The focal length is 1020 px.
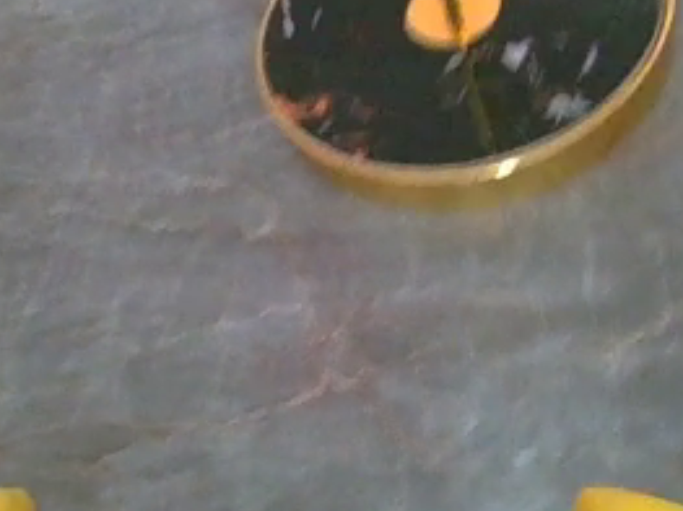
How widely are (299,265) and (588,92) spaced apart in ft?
0.37

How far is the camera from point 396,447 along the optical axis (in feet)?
1.02

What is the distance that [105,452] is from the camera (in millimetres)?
338

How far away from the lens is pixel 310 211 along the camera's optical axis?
14.46 inches

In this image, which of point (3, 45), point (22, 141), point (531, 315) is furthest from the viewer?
point (3, 45)

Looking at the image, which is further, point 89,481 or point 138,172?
point 138,172

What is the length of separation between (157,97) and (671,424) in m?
0.24

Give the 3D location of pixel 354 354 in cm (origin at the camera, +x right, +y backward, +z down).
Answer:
(0.4, -33.2, 3.1)

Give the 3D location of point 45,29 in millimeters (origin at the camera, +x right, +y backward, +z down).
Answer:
(-141, -469, -107)

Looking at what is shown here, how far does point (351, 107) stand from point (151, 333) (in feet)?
0.35

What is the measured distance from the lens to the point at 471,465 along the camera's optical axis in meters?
0.30

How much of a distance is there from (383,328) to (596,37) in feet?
0.41

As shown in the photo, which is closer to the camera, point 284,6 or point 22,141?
point 284,6

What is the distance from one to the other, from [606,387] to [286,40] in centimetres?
17.8

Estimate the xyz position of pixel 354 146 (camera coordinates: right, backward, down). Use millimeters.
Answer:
(4, -351, -38)

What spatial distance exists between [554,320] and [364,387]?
0.06 metres

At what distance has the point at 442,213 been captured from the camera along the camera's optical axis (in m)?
0.35

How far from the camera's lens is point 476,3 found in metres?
0.37

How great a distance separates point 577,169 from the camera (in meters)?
0.34

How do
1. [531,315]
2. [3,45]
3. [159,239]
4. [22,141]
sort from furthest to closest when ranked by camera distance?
[3,45]
[22,141]
[159,239]
[531,315]

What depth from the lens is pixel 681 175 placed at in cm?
33.3

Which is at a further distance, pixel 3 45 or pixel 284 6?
pixel 3 45

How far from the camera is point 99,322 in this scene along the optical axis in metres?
0.37
